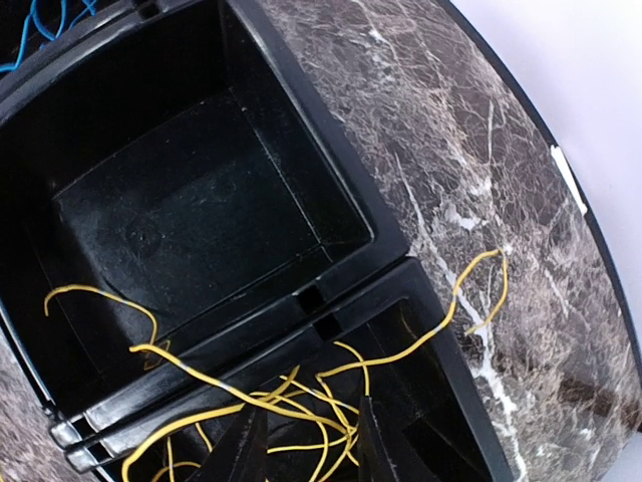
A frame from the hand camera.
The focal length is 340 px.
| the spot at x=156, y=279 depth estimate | 6 inches |
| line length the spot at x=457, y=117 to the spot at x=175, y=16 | 7 inches |
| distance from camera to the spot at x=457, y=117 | 8 inches |
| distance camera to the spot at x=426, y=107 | 8 inches |
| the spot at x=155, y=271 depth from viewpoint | 6 inches |
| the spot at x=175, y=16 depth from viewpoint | 4 inches |
